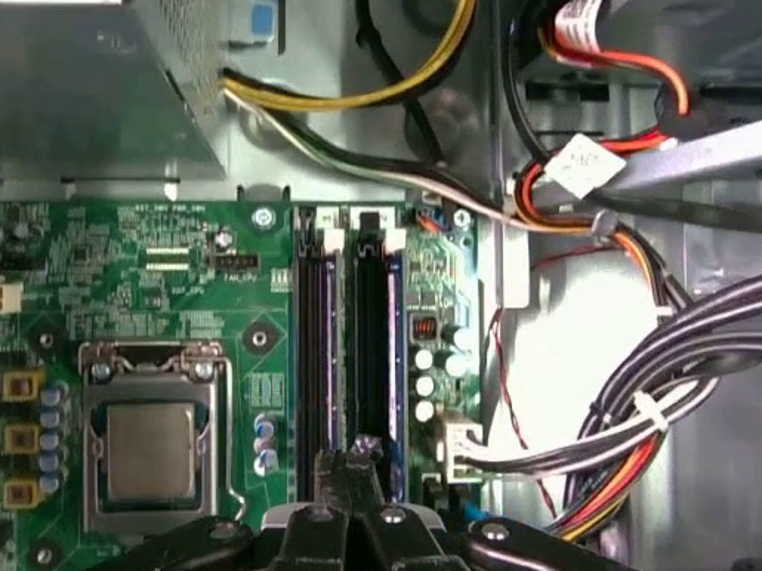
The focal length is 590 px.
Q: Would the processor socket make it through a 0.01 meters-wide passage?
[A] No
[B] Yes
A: A
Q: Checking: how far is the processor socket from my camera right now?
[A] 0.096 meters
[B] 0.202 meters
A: B
